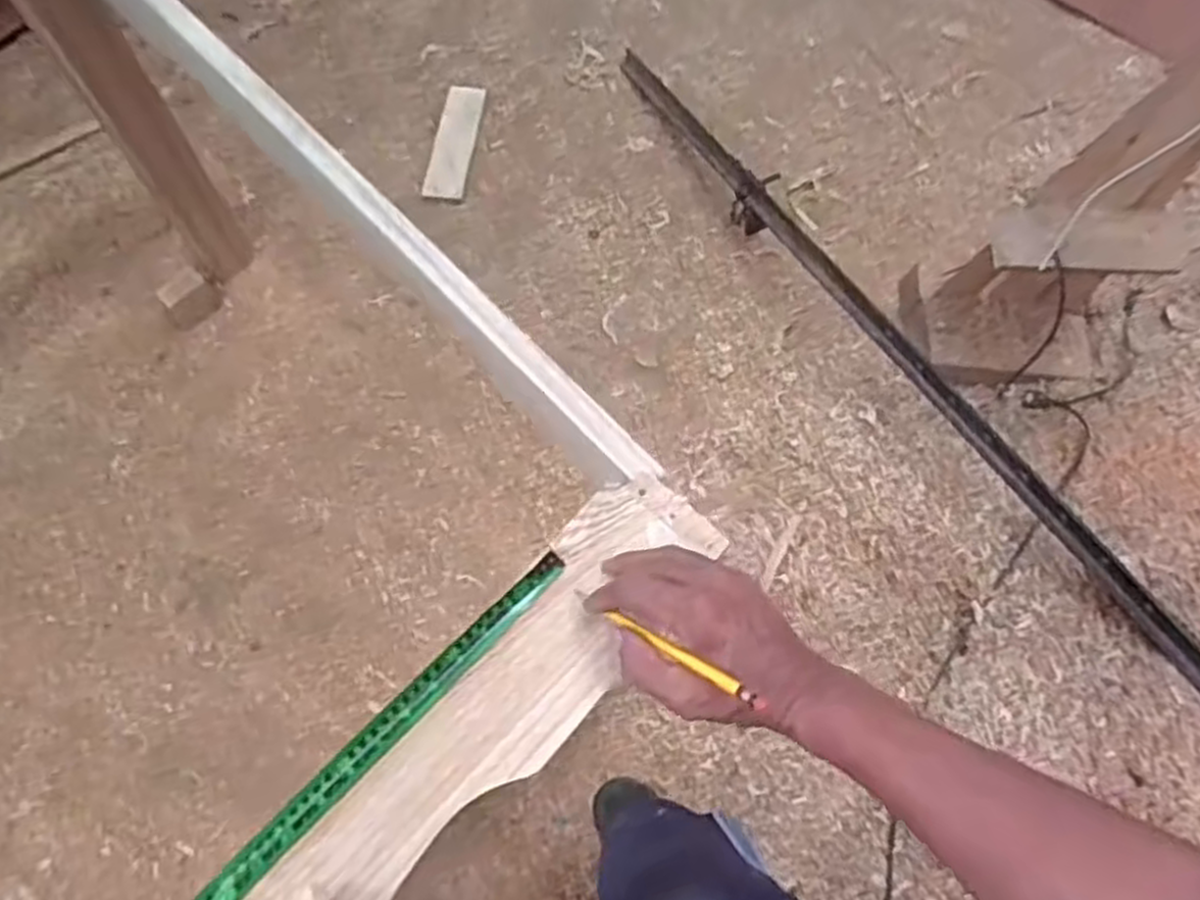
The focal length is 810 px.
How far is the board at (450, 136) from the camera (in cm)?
160.3
